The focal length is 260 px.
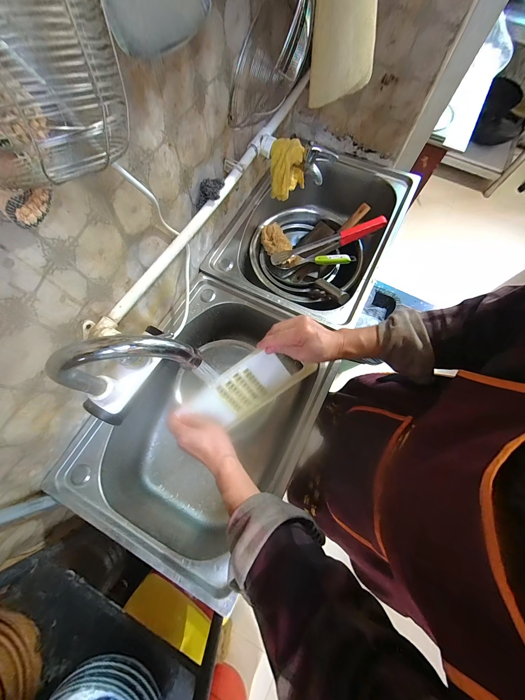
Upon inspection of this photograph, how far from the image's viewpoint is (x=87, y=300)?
38.4 centimetres

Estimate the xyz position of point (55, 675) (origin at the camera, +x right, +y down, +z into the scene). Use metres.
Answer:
(-0.340, 0.535, 0.424)

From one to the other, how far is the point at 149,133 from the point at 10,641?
74.0 centimetres

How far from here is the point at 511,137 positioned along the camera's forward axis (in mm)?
1660

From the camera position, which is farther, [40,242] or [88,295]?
[88,295]

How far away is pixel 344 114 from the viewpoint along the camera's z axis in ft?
2.387

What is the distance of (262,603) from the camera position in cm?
26.8

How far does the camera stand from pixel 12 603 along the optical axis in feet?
1.460

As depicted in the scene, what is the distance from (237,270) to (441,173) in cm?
199.8

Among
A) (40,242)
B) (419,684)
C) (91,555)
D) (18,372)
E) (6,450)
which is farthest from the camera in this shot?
(91,555)

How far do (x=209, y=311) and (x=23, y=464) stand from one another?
44.6cm

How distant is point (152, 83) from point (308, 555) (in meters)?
0.598

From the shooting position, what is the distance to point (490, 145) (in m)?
1.691

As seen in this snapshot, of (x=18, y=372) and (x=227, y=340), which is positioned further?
(x=227, y=340)

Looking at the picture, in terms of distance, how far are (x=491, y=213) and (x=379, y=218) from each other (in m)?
1.821

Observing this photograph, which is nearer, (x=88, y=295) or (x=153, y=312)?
(x=88, y=295)

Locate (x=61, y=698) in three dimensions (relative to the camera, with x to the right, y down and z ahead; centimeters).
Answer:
(-26.9, 46.6, 34.5)

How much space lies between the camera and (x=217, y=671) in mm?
981

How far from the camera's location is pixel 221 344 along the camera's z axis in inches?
26.96

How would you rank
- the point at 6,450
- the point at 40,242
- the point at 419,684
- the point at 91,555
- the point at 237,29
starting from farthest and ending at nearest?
the point at 91,555 > the point at 237,29 > the point at 6,450 > the point at 40,242 > the point at 419,684

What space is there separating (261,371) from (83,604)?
0.505 metres

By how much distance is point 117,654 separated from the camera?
1.328 ft

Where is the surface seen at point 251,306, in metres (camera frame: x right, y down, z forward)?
(-0.029, -0.108, 0.643)
